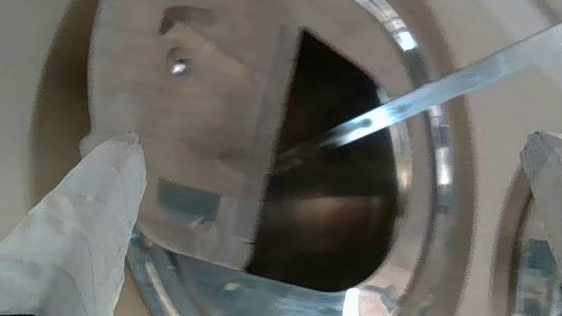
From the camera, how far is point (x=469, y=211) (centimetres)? Around 37.2 cm.
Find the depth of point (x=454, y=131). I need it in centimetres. Around 36.2 cm.
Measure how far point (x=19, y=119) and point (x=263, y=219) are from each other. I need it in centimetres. Around 11.8 cm.
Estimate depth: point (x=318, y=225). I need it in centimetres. Around 27.6 cm.
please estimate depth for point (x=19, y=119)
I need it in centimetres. Around 18.6 cm.
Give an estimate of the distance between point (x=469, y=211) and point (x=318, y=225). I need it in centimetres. Around 15.6 cm.
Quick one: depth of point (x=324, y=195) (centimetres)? Around 28.2 cm.
